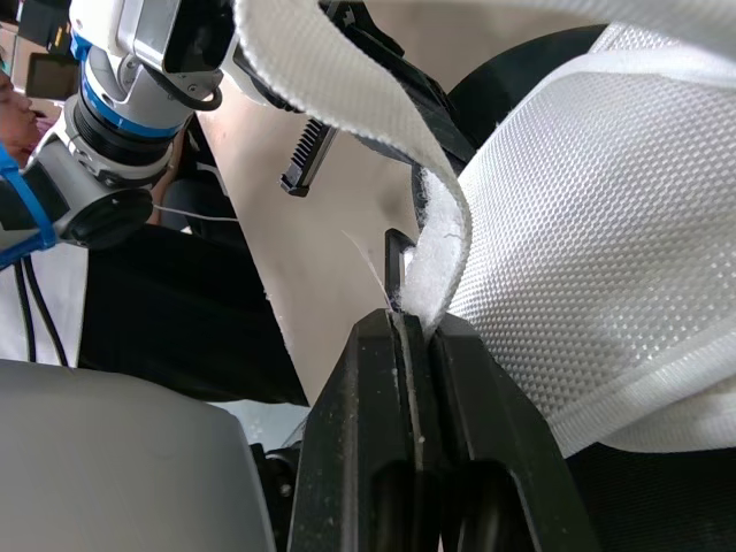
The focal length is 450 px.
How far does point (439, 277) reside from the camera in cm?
8.5

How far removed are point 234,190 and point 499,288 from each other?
0.296 metres

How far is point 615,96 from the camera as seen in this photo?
0.098 meters

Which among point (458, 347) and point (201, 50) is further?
point (201, 50)

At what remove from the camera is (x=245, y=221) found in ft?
1.077

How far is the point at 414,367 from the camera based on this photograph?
0.226 feet

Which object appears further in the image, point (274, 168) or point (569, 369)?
point (274, 168)

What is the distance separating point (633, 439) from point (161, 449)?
0.230 meters

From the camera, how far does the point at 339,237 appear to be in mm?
238

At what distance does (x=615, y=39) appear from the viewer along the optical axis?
109mm

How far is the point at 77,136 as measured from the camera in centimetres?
26.4

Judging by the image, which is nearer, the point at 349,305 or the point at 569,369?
the point at 569,369

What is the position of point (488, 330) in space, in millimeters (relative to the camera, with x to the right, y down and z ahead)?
(26, 11, 98)

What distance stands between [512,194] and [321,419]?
0.073m

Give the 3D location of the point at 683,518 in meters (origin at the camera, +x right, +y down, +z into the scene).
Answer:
(0.070, 0.053, 0.098)

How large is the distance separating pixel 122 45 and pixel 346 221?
0.416 ft

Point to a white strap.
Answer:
(346, 91)

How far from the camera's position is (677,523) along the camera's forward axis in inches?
3.88
